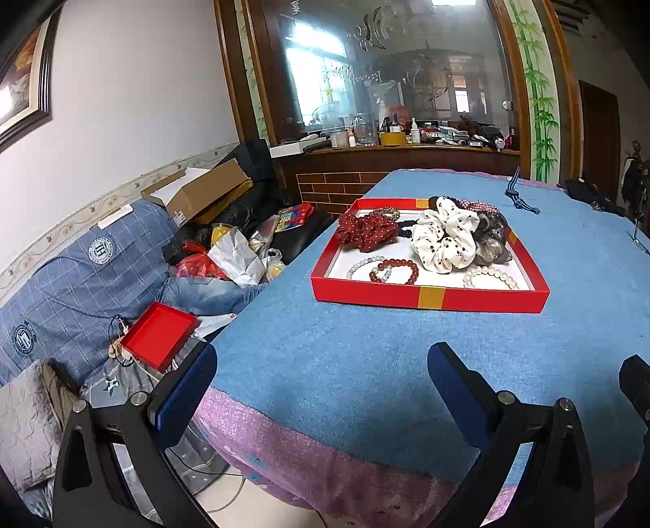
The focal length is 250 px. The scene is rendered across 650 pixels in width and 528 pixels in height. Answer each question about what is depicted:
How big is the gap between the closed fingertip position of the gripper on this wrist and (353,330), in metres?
0.112

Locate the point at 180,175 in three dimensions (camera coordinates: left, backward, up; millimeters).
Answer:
(825, -1200, 560)

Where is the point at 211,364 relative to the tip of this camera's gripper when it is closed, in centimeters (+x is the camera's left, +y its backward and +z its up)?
(4.9, 3.4, -0.6)

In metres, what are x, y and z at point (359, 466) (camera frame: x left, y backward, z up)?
(-0.024, -0.125, -0.126)

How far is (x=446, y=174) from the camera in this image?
704 millimetres

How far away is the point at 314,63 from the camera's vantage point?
1.038 m

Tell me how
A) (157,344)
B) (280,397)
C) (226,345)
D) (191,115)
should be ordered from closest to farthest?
(280,397) < (226,345) < (157,344) < (191,115)

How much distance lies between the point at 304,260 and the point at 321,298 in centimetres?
11.5

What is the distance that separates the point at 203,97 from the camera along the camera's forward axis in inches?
48.20

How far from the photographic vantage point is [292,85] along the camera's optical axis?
1.178 metres

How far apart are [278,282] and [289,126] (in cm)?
127.7

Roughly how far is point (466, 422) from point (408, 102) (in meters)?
1.244

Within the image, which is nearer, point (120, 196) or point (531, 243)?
point (531, 243)

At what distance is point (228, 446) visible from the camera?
17.5 cm

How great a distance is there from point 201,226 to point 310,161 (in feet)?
2.015

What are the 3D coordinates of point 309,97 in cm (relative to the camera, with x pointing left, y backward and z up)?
(7.8, -118.3, 100.2)

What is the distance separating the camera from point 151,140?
3.428 feet

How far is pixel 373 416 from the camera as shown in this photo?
0.515 feet

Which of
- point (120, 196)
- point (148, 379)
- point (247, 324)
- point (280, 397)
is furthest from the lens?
point (120, 196)

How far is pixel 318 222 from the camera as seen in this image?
115.7 centimetres

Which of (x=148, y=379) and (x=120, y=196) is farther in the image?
(x=120, y=196)

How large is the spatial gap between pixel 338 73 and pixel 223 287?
1.197 m

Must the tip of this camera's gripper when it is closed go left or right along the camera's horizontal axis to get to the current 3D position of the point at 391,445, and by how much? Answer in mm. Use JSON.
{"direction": "right", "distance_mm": 46}

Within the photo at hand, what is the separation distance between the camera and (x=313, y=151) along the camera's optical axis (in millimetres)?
1109

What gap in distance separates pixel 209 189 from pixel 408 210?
824mm

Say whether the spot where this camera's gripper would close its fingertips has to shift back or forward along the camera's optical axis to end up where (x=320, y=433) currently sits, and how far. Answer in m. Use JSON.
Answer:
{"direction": "forward", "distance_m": 0.021}

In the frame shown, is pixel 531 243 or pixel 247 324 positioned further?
pixel 531 243
